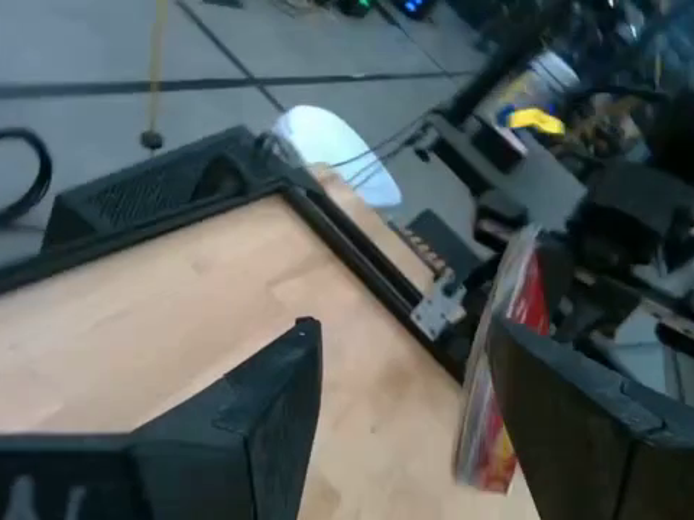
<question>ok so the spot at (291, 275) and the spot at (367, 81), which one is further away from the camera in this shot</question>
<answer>The spot at (367, 81)</answer>
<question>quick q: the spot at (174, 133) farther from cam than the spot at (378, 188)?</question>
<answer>Yes</answer>
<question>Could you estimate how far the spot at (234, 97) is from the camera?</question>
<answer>2.52 m</answer>
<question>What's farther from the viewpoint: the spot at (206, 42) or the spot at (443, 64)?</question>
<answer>The spot at (443, 64)</answer>
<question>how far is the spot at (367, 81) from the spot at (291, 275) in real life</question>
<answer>3.53 m</answer>
